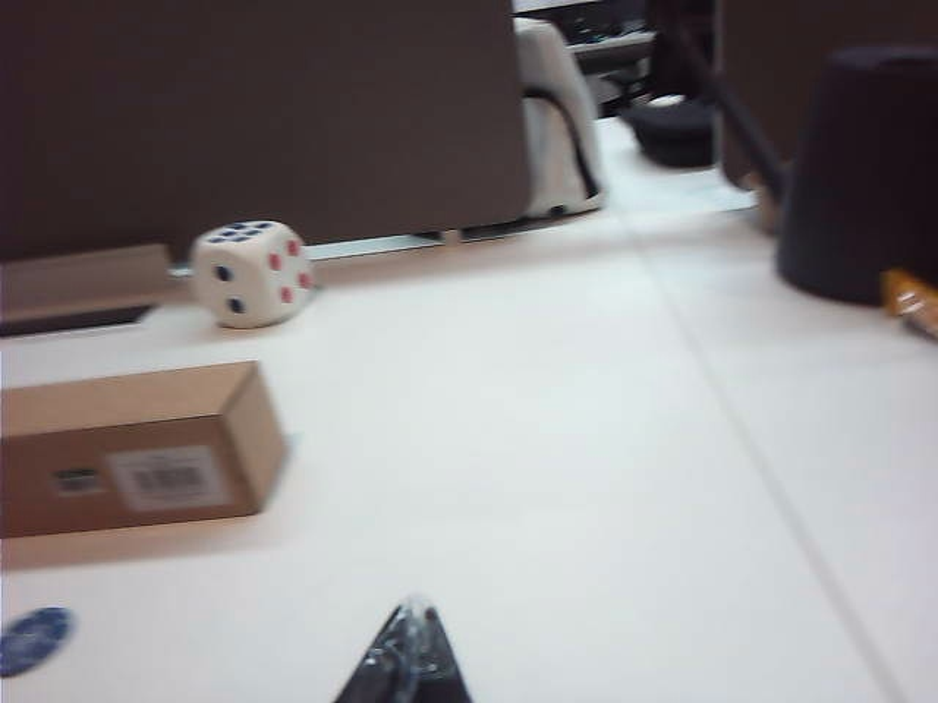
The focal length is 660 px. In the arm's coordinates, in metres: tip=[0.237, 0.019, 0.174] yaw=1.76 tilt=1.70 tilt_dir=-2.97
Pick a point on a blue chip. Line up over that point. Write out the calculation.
Blue chip: pixel (32, 639)
Going straight down, the gripper lands: below the image
Error right in the image ~ -0.233 m
Error up in the image ~ 0.158 m
Image right, in the arm's axes = (cos(yaw), sin(yaw)) = (cos(1.76), sin(1.76)) = (-0.188, 0.982)
Image up, in the arm's axes = (-sin(yaw), cos(yaw)) = (-0.982, -0.188)
Move = error right * image right + error up * image up = -0.233 * (-0.188, 0.982) + 0.158 * (-0.982, -0.188) = (-0.111, -0.259) m
Target = tip + move = (0.237, 0.019) + (-0.111, -0.259) = (0.126, -0.240) m
Distance to move = sqrt((-0.111)**2 + (-0.259)**2) = 0.282 m
Lined up before the move (within 0.02 m)? 0.282 >= 0.02, so no
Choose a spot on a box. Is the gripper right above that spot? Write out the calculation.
Box: pixel (139, 447)
Going straight down, the gripper lands: below the image
Error right in the image ~ -0.195 m
Error up in the image ~ 0.233 m
Image right, in the arm's axes = (cos(yaw), sin(yaw)) = (cos(1.76), sin(1.76)) = (-0.188, 0.982)
Image up, in the arm's axes = (-sin(yaw), cos(yaw)) = (-0.982, -0.188)
Move = error right * image right + error up * image up = -0.195 * (-0.188, 0.982) + 0.233 * (-0.982, -0.188) = (-0.192, -0.235) m
Target = tip + move = (0.237, 0.019) + (-0.192, -0.235) = (0.045, -0.216) m
Distance to move = sqrt((-0.192)**2 + (-0.235)**2) = 0.303 m
Lined up (within 0.02 m)? 0.303 >= 0.02, so no
